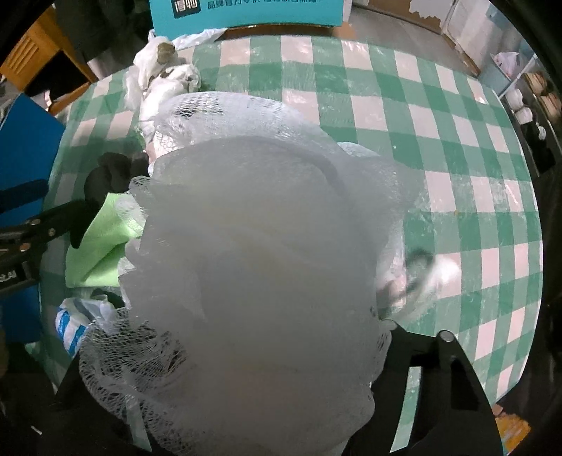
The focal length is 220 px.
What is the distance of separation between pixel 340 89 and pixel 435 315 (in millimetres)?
203

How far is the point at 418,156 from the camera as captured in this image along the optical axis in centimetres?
14.6

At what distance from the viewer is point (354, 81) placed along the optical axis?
15.4cm

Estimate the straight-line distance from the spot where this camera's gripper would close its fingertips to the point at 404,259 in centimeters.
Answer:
9.5

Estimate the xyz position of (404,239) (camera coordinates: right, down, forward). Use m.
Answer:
(0.097, 0.009, 0.137)

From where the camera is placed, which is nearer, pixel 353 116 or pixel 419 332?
pixel 419 332

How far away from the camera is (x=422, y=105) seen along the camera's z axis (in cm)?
14.9

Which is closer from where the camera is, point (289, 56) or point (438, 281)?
point (438, 281)

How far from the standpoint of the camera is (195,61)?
0.160m

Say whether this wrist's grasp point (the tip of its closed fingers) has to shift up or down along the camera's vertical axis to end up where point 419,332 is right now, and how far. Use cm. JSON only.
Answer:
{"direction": "down", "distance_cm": 4.3}

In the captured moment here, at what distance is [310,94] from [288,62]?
4.2 cm

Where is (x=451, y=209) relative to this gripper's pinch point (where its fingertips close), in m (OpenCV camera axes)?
(0.149, -0.051, 0.006)

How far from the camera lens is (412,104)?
0.492 ft

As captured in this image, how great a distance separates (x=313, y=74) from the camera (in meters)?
0.156

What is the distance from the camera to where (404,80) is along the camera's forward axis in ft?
0.493

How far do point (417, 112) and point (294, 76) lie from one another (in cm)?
11.9

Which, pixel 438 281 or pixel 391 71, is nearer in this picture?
pixel 438 281

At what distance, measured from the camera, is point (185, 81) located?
0.116m

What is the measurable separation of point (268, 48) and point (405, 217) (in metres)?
0.193

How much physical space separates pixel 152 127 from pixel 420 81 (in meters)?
0.253

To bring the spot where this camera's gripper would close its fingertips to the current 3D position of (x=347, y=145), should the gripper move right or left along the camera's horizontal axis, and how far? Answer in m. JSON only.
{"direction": "right", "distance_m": 0.056}

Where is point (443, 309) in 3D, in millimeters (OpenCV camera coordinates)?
(135, 65, 122)

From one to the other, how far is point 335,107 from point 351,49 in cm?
8.0

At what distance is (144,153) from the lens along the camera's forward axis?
12.7 centimetres

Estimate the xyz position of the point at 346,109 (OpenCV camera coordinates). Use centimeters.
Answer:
(6.2, -9.8, 15.5)
